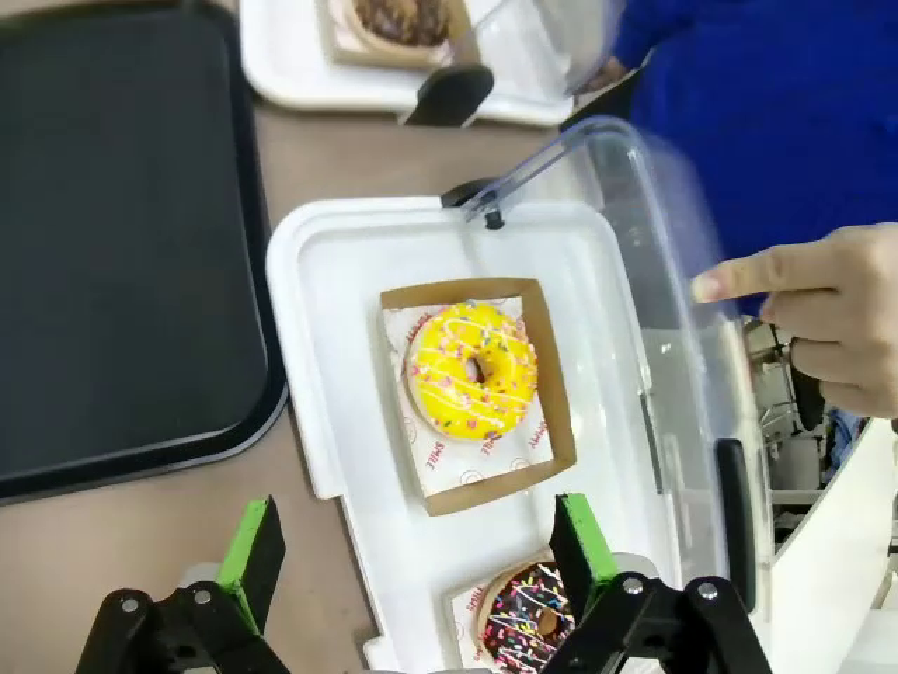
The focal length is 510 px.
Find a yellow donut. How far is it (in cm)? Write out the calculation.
Pixel: (472, 358)
Endpoints: (471, 302), (471, 438)
Apparent size = 438 − 302 = 136 px
Real size ≈ 9.0 cm
Distance from the camera = focal length × real size / apparent size = 510 × 9.0 / 136 = 33.8 cm
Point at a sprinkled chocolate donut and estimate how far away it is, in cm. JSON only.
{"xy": [525, 624], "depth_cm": 30.9}
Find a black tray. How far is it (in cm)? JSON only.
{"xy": [142, 368], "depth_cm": 26.0}
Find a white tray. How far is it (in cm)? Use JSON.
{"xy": [338, 253], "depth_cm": 32.5}
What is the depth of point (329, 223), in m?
0.308
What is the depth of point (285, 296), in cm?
28.6
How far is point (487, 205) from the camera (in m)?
0.331
